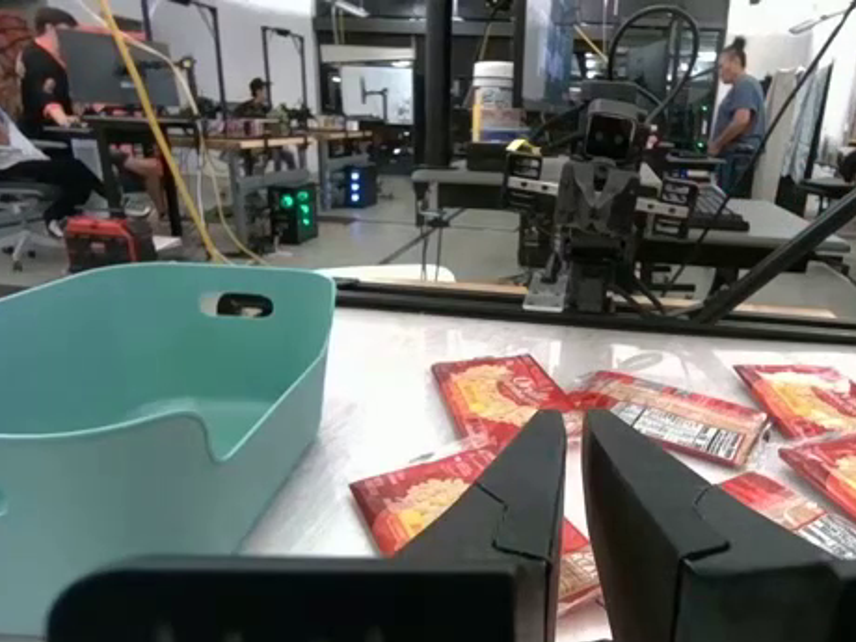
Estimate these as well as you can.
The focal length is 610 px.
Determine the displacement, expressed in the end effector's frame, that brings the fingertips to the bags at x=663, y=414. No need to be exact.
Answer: You'd move 4 in right, 7 in down and 14 in forward.
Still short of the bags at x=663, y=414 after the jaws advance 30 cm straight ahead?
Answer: Yes
